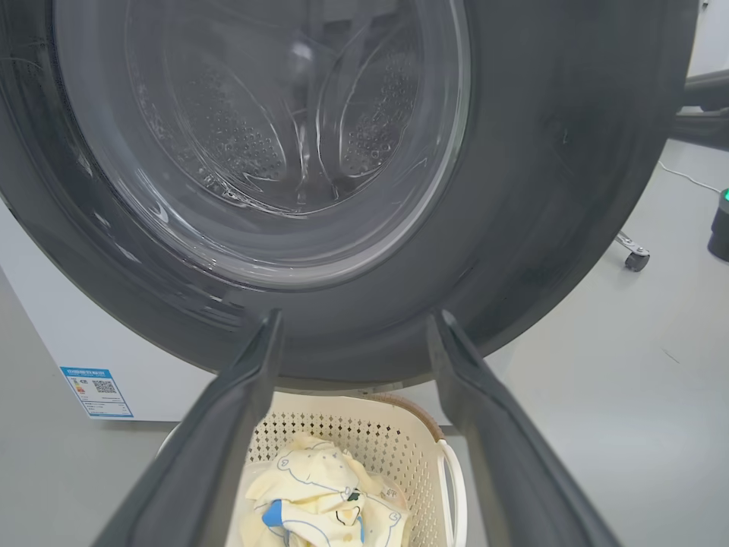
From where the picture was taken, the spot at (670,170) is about 73 in away.
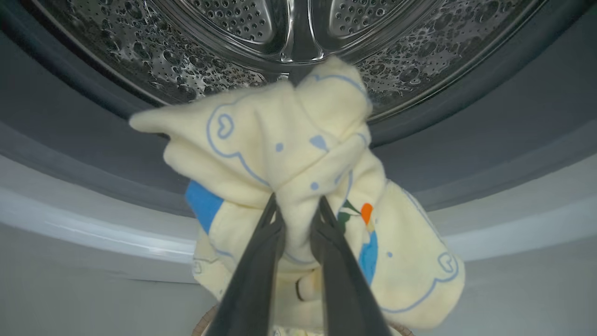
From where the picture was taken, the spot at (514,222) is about 6 in away.
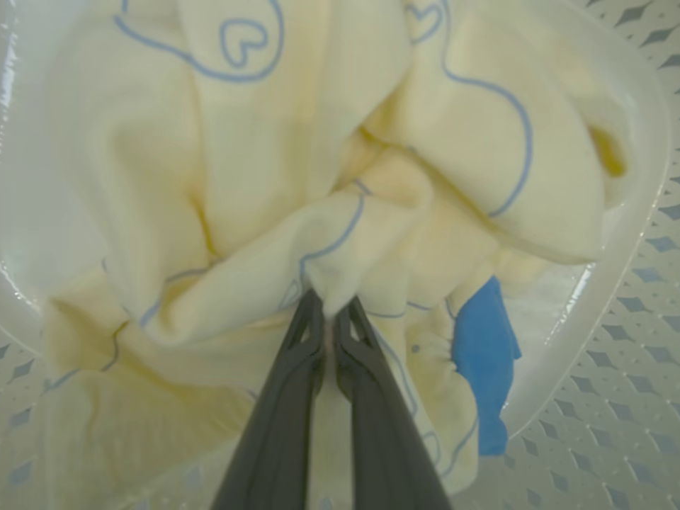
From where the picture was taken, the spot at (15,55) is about 5 in away.
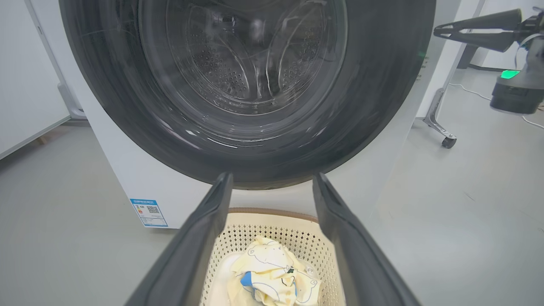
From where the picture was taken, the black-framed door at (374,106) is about 12 in away.
